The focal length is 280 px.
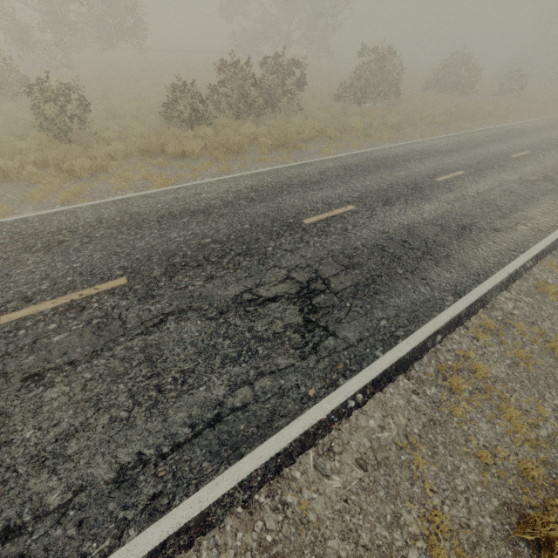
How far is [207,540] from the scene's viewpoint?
8.90 ft

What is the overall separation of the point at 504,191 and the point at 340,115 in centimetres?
1034

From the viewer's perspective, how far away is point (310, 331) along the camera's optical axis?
4461 mm

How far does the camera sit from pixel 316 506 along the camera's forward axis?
298 centimetres

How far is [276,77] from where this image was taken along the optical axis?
577 inches

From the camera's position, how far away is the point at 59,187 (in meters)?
8.02

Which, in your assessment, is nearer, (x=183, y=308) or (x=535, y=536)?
(x=535, y=536)

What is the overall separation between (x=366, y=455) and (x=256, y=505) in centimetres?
139

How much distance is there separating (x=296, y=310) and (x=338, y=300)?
83 centimetres

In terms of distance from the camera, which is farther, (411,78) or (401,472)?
(411,78)

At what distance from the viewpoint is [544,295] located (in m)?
5.83

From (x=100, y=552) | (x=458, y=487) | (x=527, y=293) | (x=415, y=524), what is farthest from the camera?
(x=527, y=293)

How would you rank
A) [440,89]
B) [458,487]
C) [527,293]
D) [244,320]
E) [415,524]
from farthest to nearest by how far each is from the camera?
[440,89], [527,293], [244,320], [458,487], [415,524]

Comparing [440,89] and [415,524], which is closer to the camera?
[415,524]

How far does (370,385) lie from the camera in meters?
3.94

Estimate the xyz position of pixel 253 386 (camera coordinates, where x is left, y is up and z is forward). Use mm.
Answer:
(344, -1440, 3732)

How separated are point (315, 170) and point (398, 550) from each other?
9484 mm

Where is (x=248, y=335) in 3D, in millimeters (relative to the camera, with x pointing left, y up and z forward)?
(465, -868, 4309)

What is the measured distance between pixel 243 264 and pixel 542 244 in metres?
7.56

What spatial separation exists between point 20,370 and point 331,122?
54.3ft

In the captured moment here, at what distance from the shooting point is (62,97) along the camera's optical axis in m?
10.3

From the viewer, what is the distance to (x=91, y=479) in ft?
9.44

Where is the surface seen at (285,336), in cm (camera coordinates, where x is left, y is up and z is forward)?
(-10, -89, 436)
